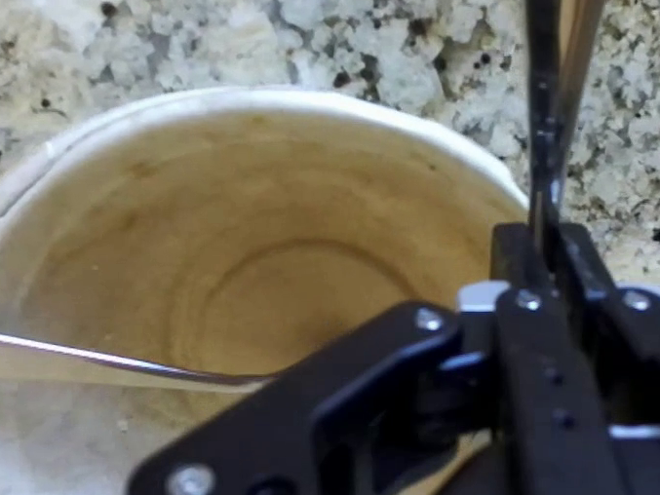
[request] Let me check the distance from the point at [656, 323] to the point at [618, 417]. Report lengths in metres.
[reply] The Euclidean distance from the point at [656, 323] to the point at [618, 417] measures 0.019 metres.
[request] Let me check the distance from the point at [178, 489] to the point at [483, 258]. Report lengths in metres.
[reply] The Euclidean distance from the point at [178, 489] to the point at [483, 258] measures 0.169 metres.
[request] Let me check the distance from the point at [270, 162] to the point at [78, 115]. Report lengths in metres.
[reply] The Euclidean distance from the point at [270, 162] to the point at [78, 115] measures 0.078 metres.
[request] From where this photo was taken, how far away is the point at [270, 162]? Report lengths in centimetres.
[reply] The point at [270, 162] has a depth from the camera of 22.6 centimetres.
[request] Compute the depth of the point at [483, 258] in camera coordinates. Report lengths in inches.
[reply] From the lens, the point at [483, 258] is about 9.4 inches away.
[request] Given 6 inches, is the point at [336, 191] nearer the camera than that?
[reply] No
